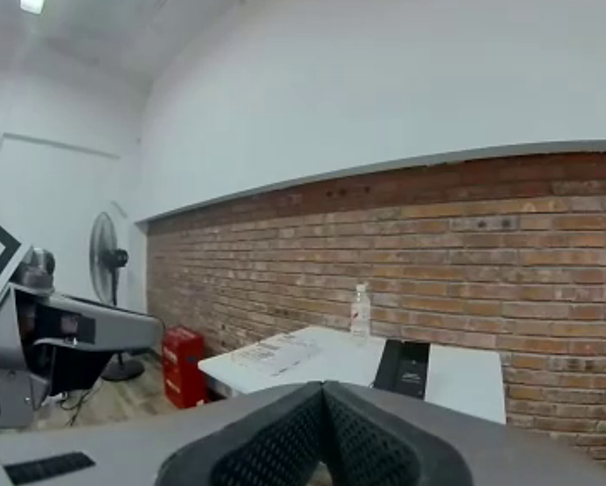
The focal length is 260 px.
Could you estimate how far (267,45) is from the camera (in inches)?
55.30

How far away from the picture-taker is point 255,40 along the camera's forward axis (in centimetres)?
149.3

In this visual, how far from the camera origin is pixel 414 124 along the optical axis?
0.843 metres

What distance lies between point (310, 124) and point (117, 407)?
7.404ft

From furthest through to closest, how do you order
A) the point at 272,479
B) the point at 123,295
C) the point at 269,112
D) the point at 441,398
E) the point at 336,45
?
the point at 123,295, the point at 269,112, the point at 336,45, the point at 441,398, the point at 272,479

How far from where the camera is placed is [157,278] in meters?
2.460

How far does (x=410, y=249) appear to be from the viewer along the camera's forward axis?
961 mm

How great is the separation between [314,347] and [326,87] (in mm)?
1104

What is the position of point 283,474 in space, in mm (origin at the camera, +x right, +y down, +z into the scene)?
(-8, 80, 72)

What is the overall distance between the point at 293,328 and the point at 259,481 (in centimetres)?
129.2

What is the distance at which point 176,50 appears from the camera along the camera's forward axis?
92.93 inches

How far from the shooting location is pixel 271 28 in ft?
4.623

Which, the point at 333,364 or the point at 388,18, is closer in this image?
the point at 333,364

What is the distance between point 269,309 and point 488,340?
107.0 cm

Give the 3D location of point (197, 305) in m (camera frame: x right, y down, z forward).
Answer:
(-0.824, 0.481, 1.922)

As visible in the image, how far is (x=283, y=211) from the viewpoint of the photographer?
1.401 meters

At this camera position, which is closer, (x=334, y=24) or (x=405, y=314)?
(x=405, y=314)

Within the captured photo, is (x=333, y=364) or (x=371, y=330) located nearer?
(x=333, y=364)

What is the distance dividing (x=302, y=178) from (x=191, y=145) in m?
1.157

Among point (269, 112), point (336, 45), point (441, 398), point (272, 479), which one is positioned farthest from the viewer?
point (269, 112)

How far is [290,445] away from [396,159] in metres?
0.947

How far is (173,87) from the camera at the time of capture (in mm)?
2297

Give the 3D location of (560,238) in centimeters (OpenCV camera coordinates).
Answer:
(83.9, -2.3, 62.9)
